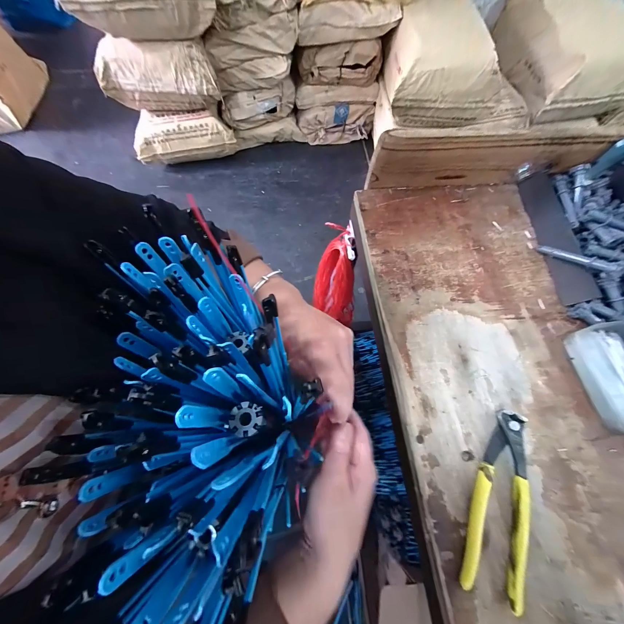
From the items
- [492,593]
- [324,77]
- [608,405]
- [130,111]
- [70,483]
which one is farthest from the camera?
[130,111]

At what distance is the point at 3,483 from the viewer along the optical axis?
0.448ft

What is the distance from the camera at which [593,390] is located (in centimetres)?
30.7

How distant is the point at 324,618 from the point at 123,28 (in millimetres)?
1977

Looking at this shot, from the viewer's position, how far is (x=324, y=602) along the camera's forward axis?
0.684ft

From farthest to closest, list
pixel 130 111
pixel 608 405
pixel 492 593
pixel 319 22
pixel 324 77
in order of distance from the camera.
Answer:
pixel 130 111
pixel 324 77
pixel 319 22
pixel 608 405
pixel 492 593

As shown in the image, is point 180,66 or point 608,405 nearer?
point 608,405

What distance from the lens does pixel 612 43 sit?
1222 mm

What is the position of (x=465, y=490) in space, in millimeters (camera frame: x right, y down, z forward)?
(155, 181, 266)

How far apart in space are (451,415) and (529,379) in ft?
0.364

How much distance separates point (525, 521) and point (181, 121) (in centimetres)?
197.1

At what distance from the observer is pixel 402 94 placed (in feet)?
3.897

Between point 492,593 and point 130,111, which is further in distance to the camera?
point 130,111

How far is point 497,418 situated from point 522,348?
4.01 inches

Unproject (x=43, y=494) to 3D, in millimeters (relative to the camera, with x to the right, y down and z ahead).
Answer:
(-156, 106, 153)

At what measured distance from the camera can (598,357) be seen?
1.034ft

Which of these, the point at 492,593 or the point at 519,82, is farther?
the point at 519,82

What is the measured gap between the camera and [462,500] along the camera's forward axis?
263mm

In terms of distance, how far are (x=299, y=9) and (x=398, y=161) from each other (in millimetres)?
1411

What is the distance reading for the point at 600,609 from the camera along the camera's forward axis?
238 mm

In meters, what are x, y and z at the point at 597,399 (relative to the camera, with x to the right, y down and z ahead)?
(0.329, 0.101, 0.302)

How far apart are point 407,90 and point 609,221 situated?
117.2cm

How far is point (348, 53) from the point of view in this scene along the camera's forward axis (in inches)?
53.26
